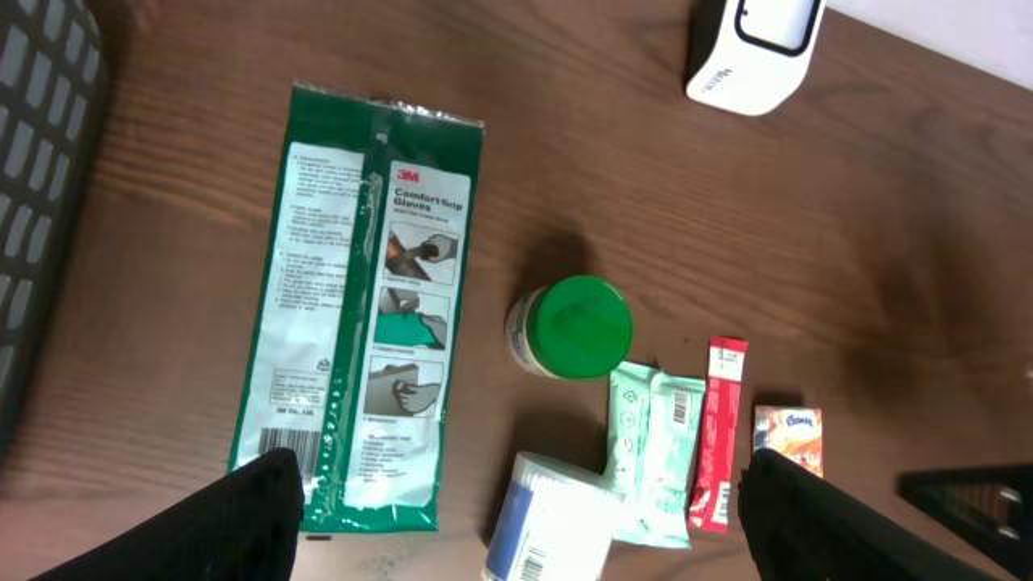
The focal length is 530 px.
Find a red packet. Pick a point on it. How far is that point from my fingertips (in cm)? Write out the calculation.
Where the fingertips would meet: pixel (515, 476), depth ~ 9.5 cm
Red packet: pixel (707, 509), depth ~ 41.9 cm
Ahead = object depth - fingertip depth = 41.9 - 9.5 = 32.4 cm
Right of the fingertips ~ 15.2 cm
Down from the fingertips ~ 14.2 cm
Total distance = sqrt(ahead**2 + right**2 + down**2) = sqrt(32.4**2 + 15.2**2 + 14.2**2) = 38.5 cm
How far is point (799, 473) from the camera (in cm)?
8.0
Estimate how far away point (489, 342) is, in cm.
39.8
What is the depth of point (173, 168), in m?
0.354
